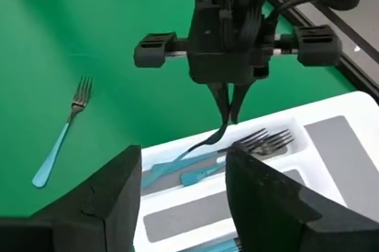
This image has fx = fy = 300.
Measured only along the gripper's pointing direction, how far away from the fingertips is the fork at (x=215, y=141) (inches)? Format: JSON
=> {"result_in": 10.4}
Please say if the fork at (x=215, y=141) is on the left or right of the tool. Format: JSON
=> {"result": "right"}
